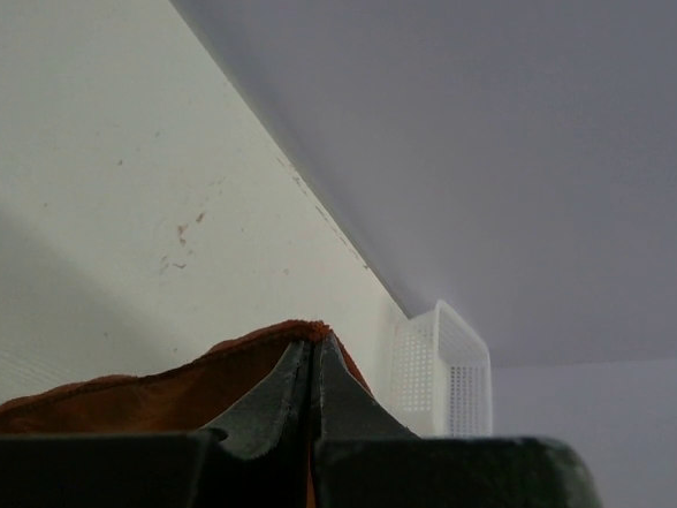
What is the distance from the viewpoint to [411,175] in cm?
71.1

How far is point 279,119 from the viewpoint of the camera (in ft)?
2.233

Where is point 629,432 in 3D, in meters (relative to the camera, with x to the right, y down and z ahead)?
(0.590, 0.362, 0.890)

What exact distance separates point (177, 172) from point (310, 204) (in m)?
0.257

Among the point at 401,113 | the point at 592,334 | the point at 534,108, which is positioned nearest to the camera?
the point at 534,108

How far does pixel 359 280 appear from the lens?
0.823 m

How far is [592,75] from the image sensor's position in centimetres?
52.6

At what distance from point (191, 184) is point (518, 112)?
0.425 m

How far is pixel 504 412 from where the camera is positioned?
1044 mm

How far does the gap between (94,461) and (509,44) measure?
0.597m

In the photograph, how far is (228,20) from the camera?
584 millimetres

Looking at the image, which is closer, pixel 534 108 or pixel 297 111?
pixel 534 108

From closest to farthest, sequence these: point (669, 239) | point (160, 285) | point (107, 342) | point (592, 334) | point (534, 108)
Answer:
point (107, 342) < point (160, 285) < point (534, 108) < point (669, 239) < point (592, 334)

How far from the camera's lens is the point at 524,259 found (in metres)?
0.798

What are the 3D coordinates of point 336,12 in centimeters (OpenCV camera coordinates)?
(-0.2, -29.2, 54.4)

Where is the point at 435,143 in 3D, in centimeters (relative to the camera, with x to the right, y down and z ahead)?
(14.1, -16.0, 65.4)

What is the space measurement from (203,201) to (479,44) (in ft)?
1.240

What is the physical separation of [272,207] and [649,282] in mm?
656

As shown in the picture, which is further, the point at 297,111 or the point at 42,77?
the point at 297,111

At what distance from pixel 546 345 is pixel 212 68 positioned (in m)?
0.873

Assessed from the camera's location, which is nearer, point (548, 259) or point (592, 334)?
point (548, 259)

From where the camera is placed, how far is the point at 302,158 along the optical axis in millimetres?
724

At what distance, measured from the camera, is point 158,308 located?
18.12 inches
